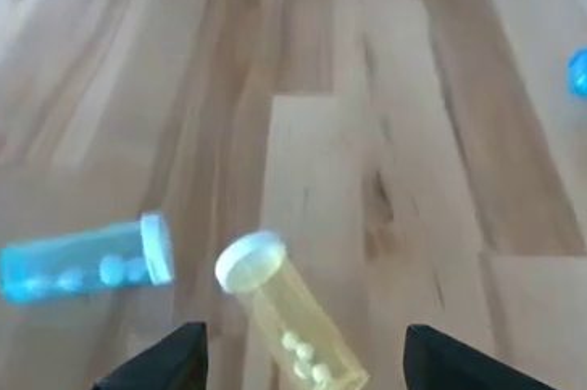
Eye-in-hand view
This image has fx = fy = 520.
With respect to the image's vertical axis, is the light blue bottle at (84, 263) displaced down or up from the yellow bottle at (292, 323)?
Answer: up
In the camera view, which horizontal direction from the light blue bottle at (84, 263) is the gripper in?
Answer: right
Would a 10 centimetres forward shift leave the gripper's fingertips beyond the yellow bottle at (292, 323)?
Answer: Yes
Which way across the photo must the yellow bottle at (292, 323) be dragged so that it reaches the light blue bottle at (84, 263)? Answer right or left.
Answer: left
